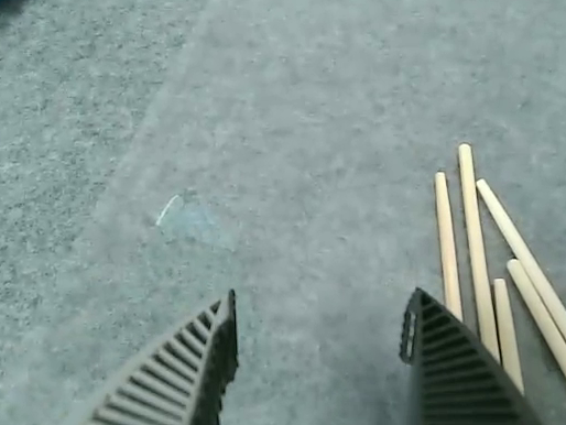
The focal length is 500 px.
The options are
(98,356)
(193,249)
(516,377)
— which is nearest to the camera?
(516,377)

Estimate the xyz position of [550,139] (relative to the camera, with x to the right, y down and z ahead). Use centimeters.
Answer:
(12.6, -3.5, 23.9)

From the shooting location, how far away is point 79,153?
0.893 ft

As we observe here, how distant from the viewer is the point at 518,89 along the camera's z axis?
0.844ft

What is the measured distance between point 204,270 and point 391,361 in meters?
0.090

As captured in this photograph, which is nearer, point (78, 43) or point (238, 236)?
point (238, 236)

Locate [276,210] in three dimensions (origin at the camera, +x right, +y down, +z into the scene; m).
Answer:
(-0.003, -0.001, 0.237)

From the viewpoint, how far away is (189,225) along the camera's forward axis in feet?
0.782

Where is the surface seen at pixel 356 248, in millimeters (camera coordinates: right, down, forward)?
(33, 16, 221)

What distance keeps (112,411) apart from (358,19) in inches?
10.74

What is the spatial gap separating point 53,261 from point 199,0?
0.197 meters

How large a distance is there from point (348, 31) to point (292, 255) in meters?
0.150

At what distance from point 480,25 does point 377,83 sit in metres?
0.070

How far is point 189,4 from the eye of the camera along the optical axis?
1.086ft

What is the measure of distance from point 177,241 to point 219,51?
13.1 cm

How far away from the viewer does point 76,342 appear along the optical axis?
214mm

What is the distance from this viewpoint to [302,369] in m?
0.196

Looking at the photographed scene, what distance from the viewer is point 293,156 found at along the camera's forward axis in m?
0.253

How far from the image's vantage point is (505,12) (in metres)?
0.288

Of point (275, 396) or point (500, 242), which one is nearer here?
point (275, 396)

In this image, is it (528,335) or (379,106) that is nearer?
(528,335)

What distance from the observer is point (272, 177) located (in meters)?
0.247

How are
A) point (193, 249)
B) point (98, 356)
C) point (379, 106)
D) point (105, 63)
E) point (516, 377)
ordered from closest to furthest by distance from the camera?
point (516, 377)
point (98, 356)
point (193, 249)
point (379, 106)
point (105, 63)
